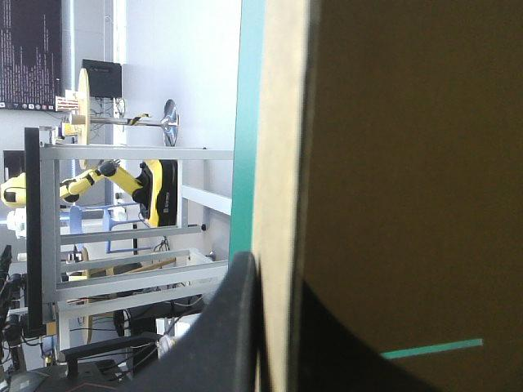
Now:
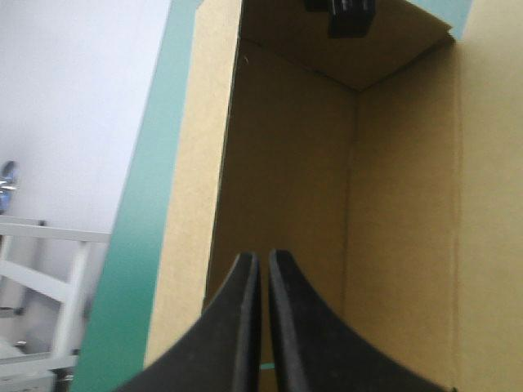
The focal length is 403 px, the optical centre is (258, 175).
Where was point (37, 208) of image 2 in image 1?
[197, 137]
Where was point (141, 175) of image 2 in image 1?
[250, 44]
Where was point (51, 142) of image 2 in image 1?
[196, 74]
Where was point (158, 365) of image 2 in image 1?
on the gripper
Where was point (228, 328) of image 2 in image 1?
on the gripper
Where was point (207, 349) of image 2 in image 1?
on the gripper
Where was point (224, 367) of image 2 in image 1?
on the gripper
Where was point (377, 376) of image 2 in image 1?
on the gripper
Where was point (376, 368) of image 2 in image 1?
on the gripper
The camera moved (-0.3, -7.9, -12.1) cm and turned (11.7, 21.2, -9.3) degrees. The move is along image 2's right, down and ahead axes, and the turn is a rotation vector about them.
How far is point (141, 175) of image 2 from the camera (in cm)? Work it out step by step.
Match in image 1: (250, 44)
Lens distortion: small
Corrected for the turn = (250, 44) rotated by (-11.7, -21.2, 9.3) degrees = (113, 113)
Shift in y = 113 - 175 = -62 px
Pixels from centre = 113 - 175 = -62 px
Depth = (focal length × move down - pixels from centre × move ahead) / shift = (403 × (-7.9) - (-62) × (-12.1)) / (-62) = (-3183.7 - 750.2) / (-62) = -3933.9 / (-62) = 63.5 cm
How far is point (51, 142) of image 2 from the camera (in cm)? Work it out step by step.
Match in image 1: (196, 74)
Lens distortion: small
Corrected for the turn = (196, 74) rotated by (-11.7, -21.2, 9.3) degrees = (45, 129)
Shift in y = 129 - 142 = -13 px
Pixels from centre = 129 - 175 = -46 px
Depth = (focal length × move down - pixels from centre × move ahead) / shift = (403 × (-7.9) - (-46) × (-12.1)) / (-13) = (-3183.7 - 556.6) / (-13) = -3740.3 / (-13) = 287.7 cm
